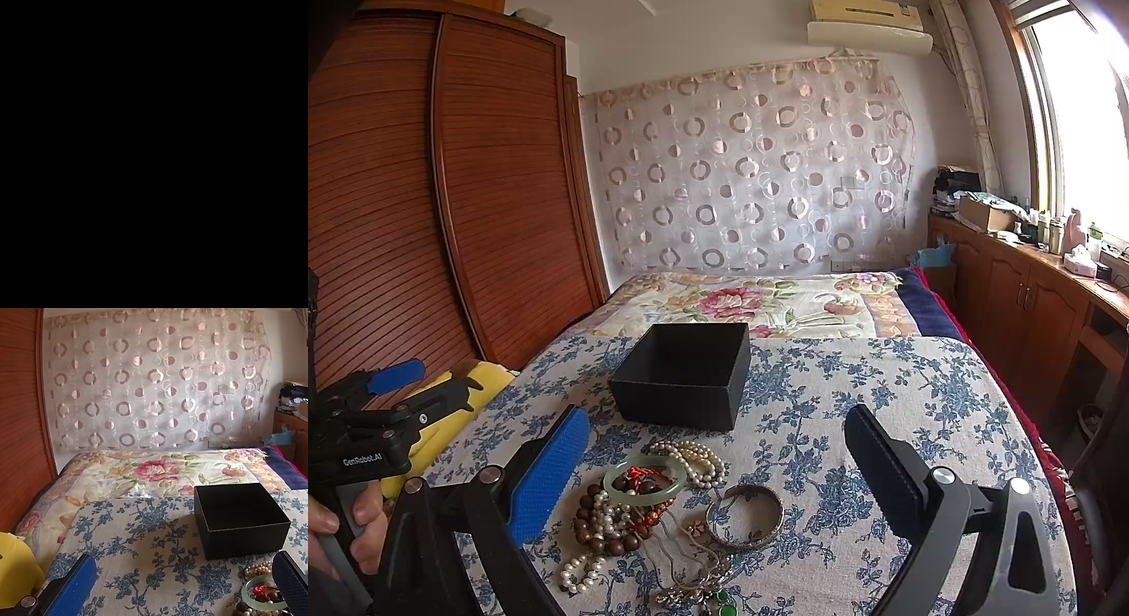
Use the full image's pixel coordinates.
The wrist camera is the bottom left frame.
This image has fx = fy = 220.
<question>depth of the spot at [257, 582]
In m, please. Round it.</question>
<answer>Approximately 0.23m.</answer>
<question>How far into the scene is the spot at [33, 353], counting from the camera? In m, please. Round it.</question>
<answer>1.03m, roughly.</answer>
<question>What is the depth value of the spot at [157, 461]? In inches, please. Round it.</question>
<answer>I'd estimate 56in.</answer>
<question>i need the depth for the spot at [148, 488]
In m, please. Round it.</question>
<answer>The camera is 1.10m from the spot at [148, 488].</answer>
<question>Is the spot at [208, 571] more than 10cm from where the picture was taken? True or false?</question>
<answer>True.</answer>
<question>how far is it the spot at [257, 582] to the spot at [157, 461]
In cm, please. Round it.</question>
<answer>Best guess: 121cm.</answer>
